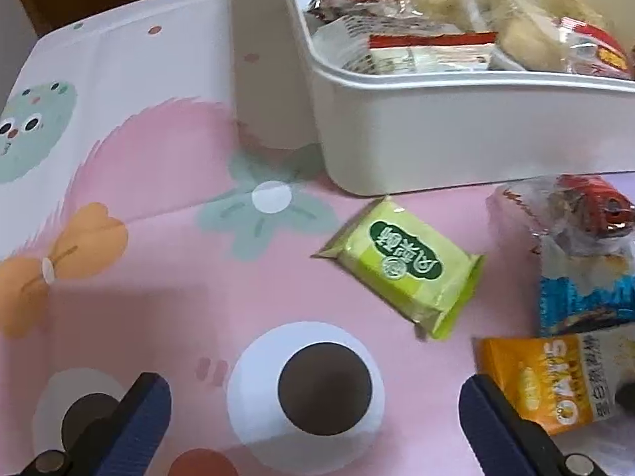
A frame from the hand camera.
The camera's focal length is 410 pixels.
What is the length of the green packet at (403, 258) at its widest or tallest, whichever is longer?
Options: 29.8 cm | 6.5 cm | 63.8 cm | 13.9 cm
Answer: 6.5 cm
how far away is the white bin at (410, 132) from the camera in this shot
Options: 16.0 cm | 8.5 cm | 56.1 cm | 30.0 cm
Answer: 16.0 cm
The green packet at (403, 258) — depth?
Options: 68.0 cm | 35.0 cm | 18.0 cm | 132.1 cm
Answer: 18.0 cm
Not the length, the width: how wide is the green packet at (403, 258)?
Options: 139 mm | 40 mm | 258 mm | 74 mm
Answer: 40 mm
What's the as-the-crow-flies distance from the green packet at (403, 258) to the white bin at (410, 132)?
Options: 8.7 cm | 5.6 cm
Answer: 5.6 cm
